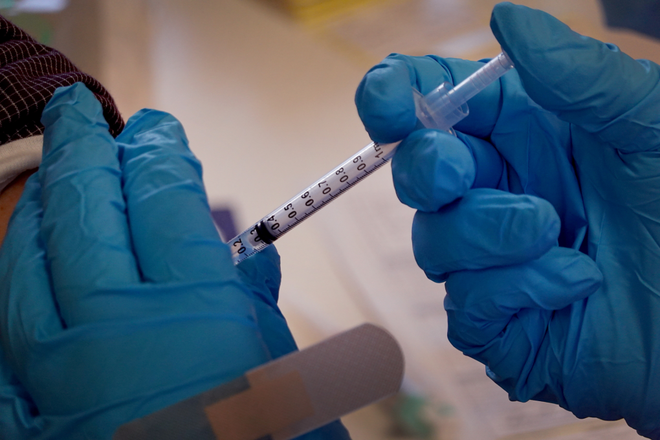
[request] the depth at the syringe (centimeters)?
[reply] About 17.1 centimetres
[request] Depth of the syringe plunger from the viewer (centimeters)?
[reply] About 15.5 centimetres
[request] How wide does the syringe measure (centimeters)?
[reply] About 0.7 centimetres
